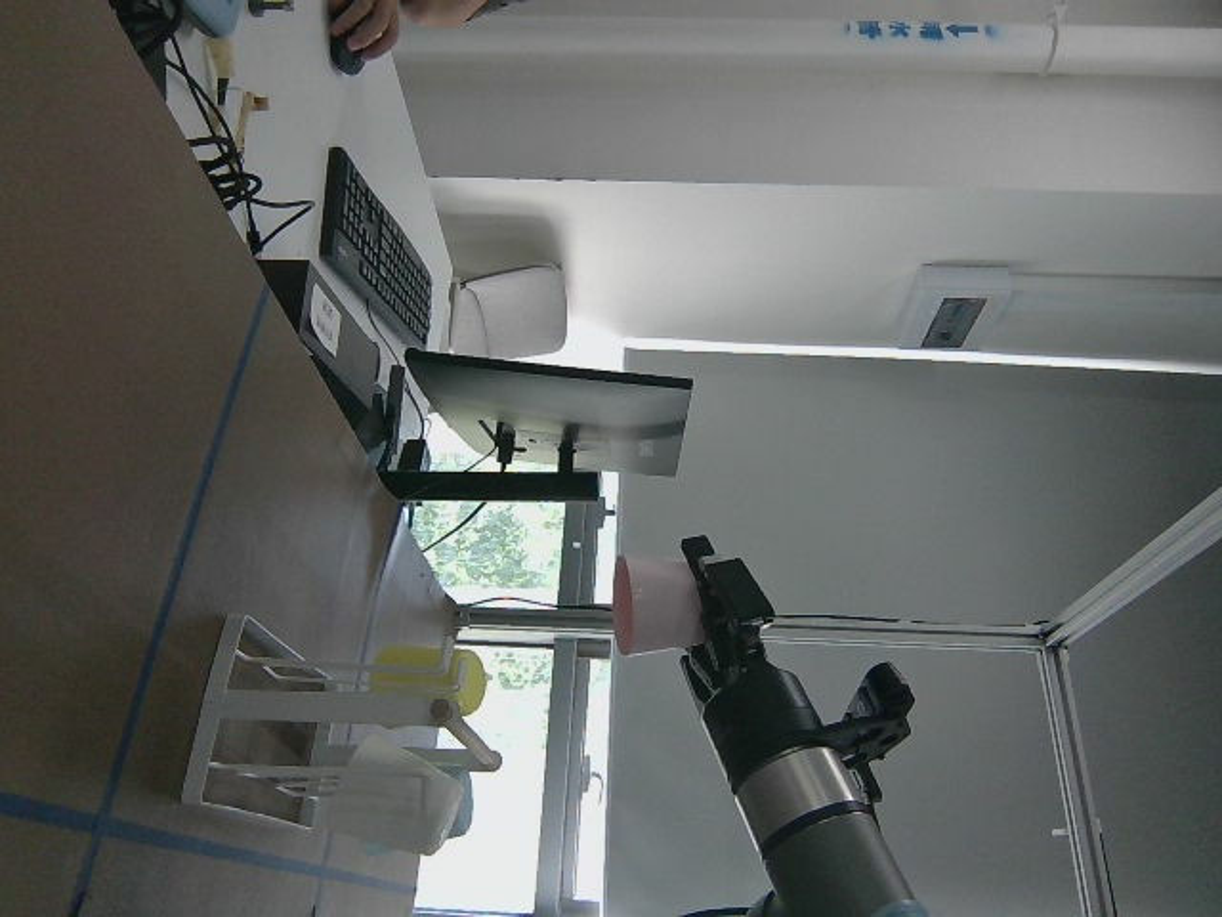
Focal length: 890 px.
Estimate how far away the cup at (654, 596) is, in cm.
63.3
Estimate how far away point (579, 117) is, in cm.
231.9
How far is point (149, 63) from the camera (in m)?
0.684
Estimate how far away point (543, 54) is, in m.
2.294
